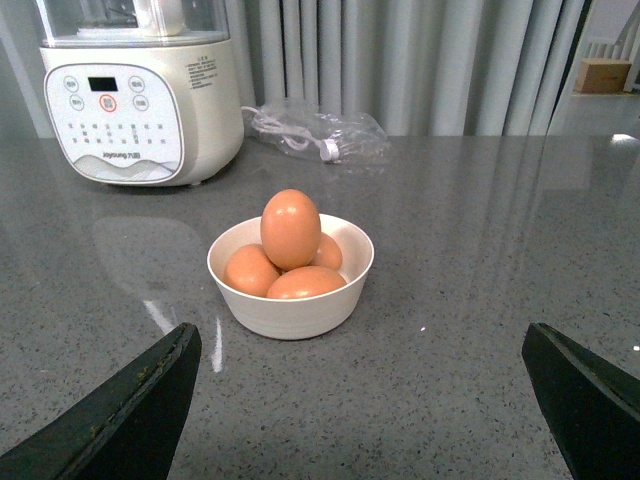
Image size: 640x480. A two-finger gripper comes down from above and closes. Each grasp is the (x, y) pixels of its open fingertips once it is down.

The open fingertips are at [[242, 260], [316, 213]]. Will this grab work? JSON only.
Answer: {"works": true}

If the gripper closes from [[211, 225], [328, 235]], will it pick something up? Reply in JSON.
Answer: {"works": true}

